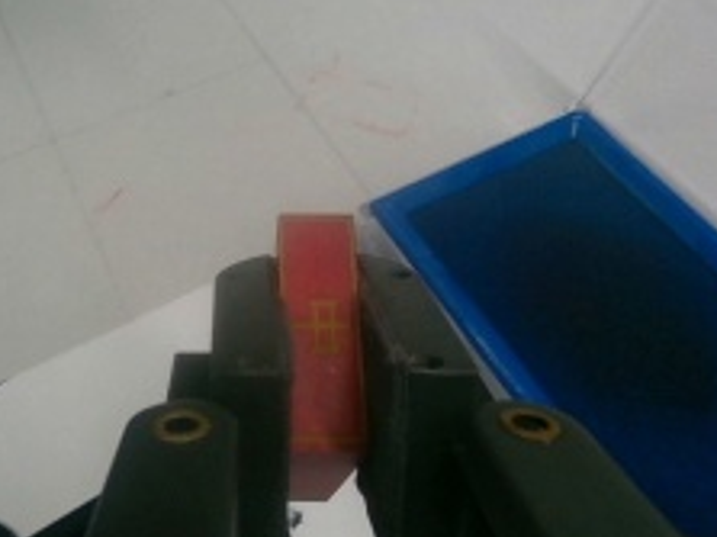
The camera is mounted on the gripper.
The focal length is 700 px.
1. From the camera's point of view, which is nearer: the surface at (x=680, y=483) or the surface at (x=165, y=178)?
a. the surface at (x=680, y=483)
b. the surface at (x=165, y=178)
a
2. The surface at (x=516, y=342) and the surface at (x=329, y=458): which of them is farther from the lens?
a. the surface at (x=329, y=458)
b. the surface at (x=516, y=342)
b
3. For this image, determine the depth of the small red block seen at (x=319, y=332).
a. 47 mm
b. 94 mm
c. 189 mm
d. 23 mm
b
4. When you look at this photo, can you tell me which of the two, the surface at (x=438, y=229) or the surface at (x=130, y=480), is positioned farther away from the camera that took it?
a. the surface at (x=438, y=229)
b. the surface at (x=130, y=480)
a
